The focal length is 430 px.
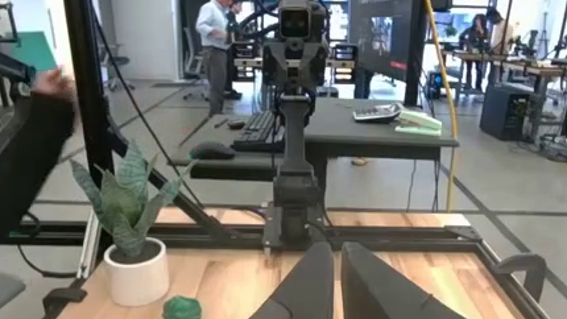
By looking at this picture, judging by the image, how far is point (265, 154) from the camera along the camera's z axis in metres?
1.19

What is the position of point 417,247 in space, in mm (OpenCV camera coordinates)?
(270, 176, 837)

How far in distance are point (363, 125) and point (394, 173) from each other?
2448 millimetres

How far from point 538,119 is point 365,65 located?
4.04 m

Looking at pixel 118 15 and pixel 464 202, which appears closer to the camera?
pixel 464 202

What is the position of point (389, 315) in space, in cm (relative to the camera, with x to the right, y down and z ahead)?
(1.7, 2.5, 6.6)

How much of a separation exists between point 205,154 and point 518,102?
450.4cm

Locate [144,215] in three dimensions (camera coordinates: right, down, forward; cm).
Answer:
(-20.5, 8.4, 63.7)

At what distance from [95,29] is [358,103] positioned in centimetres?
91.0

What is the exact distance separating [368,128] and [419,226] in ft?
1.12

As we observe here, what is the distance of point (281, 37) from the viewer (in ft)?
2.04

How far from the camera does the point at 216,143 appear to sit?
48.28 inches

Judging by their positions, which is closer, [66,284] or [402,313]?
[402,313]

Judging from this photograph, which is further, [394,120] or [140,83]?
[140,83]

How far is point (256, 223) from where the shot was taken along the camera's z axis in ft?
3.02

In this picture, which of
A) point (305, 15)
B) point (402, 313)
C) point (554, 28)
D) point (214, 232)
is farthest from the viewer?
point (554, 28)

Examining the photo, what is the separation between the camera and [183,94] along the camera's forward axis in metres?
5.29

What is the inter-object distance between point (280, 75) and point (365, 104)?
86.4 centimetres

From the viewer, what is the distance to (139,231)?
64.9 centimetres

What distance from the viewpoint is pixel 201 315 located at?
25.35 inches

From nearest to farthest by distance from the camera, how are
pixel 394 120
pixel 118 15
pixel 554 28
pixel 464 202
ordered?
pixel 394 120 → pixel 464 202 → pixel 554 28 → pixel 118 15

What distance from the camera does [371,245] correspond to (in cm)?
84.1

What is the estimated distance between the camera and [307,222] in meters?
0.83
